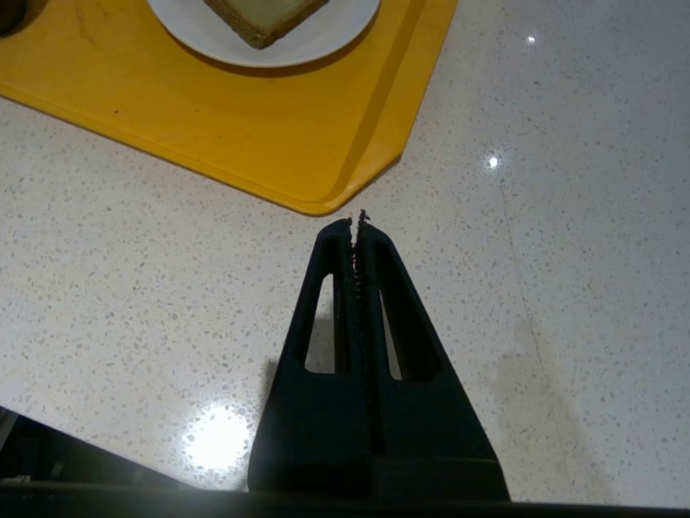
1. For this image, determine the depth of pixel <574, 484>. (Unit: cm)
About 33.0 cm.
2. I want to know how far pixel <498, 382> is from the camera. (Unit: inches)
Approximately 13.3 in.
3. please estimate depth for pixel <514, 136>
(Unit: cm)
About 39.3 cm.
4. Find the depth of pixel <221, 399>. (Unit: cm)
It's roughly 30.2 cm from the lens.
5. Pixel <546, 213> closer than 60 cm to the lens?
yes
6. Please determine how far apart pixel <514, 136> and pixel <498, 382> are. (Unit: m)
Approximately 0.198 m.
